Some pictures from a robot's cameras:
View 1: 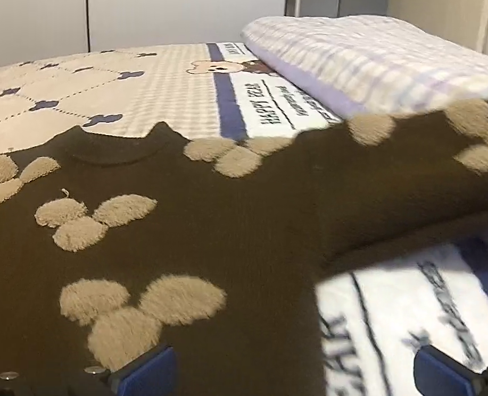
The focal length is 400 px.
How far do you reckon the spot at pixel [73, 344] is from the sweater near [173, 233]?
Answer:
About 108 millimetres.
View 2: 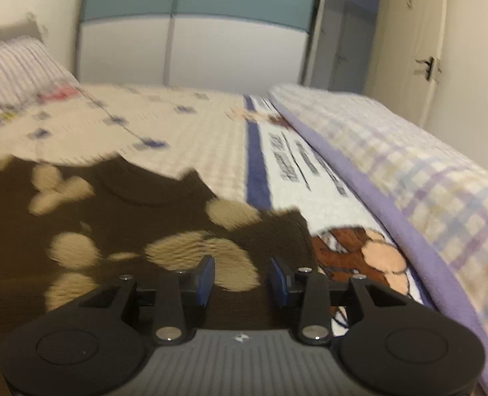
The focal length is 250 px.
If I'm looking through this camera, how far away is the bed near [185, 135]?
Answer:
About 485 millimetres.
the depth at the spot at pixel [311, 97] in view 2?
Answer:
About 756 millimetres.
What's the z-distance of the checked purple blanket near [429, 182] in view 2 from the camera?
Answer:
About 249 millimetres.
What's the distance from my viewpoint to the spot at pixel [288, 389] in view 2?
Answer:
About 37 millimetres.
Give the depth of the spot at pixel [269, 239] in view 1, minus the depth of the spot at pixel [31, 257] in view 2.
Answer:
104 millimetres.
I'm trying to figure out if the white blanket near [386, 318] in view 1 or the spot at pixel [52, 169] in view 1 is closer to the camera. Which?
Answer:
The white blanket near [386, 318] in view 1.
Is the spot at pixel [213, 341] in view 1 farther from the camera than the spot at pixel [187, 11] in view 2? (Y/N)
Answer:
N.
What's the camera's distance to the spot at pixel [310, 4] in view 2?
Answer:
About 1186 millimetres.
